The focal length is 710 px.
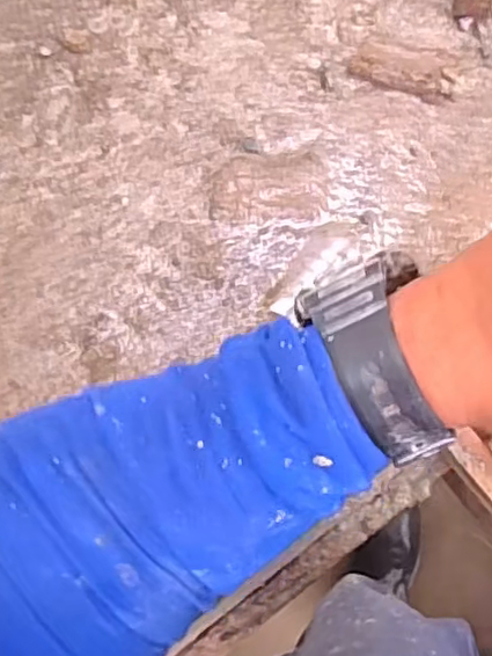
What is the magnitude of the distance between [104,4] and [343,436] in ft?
2.74

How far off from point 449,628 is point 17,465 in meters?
0.55

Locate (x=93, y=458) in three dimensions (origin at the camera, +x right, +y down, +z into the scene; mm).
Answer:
(-48, 42, 239)

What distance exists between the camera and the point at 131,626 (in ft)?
0.77

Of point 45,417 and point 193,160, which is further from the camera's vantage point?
point 193,160

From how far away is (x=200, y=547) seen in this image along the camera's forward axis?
0.763 ft

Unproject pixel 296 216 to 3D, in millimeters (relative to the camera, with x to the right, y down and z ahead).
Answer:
(63, -131, 841)

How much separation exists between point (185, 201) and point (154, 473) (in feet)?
2.18

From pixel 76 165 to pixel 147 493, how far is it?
71.7 cm

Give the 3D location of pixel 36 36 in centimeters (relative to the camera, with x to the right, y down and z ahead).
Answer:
(-24.8, -35.2, 91.0)

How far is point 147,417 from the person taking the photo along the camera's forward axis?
9.48 inches

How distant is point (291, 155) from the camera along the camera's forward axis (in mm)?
855

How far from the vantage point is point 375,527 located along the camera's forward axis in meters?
0.91

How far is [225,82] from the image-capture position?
878 millimetres

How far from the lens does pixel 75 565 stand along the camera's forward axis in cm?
23.0

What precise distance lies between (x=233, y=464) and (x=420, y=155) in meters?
0.69

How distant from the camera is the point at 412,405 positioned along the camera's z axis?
214mm

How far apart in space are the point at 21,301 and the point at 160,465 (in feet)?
2.24

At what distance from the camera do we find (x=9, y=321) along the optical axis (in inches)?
33.98
